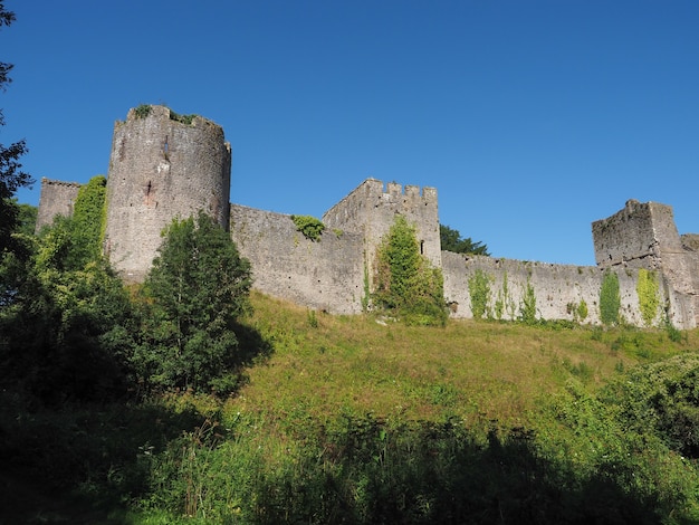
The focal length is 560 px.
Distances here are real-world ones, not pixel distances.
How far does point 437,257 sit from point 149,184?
46.8 feet

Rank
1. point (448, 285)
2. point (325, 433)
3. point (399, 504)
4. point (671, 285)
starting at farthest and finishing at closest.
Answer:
point (671, 285)
point (448, 285)
point (325, 433)
point (399, 504)

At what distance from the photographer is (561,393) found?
52.0ft

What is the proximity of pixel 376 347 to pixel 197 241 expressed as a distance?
776 cm

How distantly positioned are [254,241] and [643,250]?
2651 centimetres

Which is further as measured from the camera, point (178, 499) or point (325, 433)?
point (325, 433)

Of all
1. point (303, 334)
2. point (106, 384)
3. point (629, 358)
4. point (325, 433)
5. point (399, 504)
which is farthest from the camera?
point (629, 358)

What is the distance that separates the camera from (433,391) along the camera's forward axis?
51.9 ft

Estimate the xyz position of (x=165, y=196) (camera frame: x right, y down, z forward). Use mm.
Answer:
(-6890, -2492, 21172)

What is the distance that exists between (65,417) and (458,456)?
7601 millimetres

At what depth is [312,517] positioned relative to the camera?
7.49m

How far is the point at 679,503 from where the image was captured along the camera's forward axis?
9.94 m

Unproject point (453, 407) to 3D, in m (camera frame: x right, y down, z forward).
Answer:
(2.74, 3.79, 14.79)

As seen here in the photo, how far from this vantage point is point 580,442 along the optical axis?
13.1 meters

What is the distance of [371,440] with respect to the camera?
33.7 feet

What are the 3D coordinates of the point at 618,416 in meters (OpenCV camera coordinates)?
(7.06, 4.04, 14.84)

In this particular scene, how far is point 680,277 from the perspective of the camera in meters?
36.5

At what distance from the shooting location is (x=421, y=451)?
377 inches

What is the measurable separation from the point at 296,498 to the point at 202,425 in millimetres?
4575

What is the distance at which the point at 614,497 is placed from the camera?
8375 mm

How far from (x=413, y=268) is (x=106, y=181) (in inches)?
555

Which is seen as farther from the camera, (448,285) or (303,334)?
(448,285)

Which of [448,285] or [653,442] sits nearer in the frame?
[653,442]
